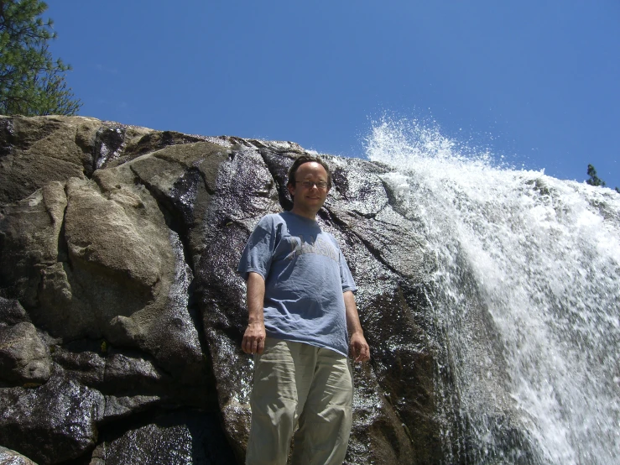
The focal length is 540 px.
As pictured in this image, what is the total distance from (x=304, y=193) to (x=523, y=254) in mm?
4048

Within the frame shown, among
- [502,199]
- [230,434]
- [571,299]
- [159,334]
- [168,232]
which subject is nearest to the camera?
[230,434]

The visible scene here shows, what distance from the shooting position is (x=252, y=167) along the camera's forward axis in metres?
5.75

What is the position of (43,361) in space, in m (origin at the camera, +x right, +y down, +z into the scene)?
(-1.97, 0.95, 3.96)

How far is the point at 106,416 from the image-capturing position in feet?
12.2

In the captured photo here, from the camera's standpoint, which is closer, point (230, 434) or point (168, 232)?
point (230, 434)

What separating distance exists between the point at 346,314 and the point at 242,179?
272 centimetres

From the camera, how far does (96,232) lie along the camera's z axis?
447cm

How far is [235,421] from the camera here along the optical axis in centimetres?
346

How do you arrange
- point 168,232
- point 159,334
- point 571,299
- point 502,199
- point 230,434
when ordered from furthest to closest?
point 502,199 → point 571,299 → point 168,232 → point 159,334 → point 230,434

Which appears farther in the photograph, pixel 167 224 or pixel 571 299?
pixel 571 299

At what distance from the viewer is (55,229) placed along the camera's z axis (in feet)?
15.1

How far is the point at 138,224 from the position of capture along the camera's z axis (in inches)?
191

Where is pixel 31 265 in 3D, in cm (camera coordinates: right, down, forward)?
(-231, 28, 446)

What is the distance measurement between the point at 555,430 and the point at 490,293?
55.2 inches

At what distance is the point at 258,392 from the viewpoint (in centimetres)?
270

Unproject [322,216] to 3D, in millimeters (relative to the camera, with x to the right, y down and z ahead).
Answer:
(131, -162, 5586)

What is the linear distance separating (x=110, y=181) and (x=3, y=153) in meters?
1.51

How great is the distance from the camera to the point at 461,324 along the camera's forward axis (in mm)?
4934

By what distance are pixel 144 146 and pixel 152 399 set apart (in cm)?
357

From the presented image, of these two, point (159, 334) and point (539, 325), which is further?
point (539, 325)

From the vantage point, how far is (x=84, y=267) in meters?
4.36

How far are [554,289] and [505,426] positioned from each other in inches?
93.3
